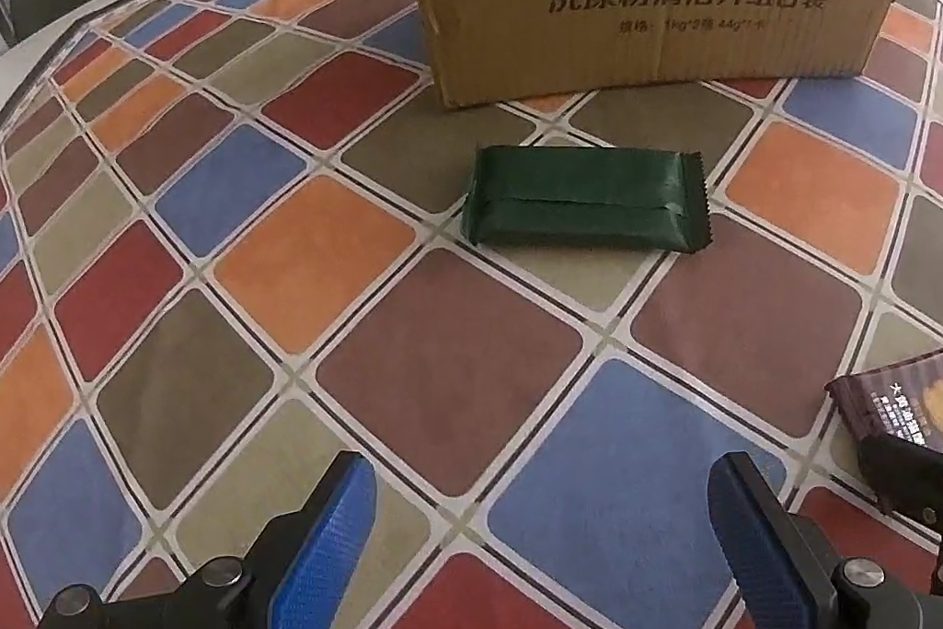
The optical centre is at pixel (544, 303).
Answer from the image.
position of the dark green snack packet wrt camera, x right, y down, z forward, units m?
=> (0.016, -0.038, 0.201)
